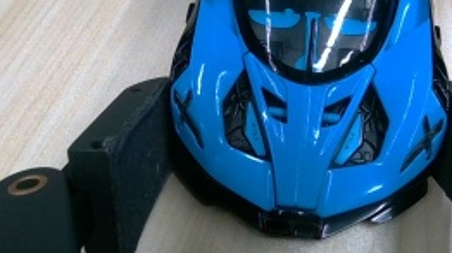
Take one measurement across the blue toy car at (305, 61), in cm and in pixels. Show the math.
Actual size ≈ 6.0 cm
Edge pixels: (172, 80), (438, 43)
Size in pixels = √((438 - 172)² + (80 - 43)²) = 269 px
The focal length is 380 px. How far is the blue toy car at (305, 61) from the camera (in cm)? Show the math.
Depth = focal length × actual size / size in pixels = 380 × 6.0 / 269 = 8.5 cm
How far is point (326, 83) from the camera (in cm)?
8.0
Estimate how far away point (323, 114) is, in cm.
7.8
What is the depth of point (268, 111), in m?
0.078
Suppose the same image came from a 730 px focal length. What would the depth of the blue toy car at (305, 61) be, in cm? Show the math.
Depth = focal length × actual size / size in pixels = 730 × 6.0 / 269 = 16.3 cm
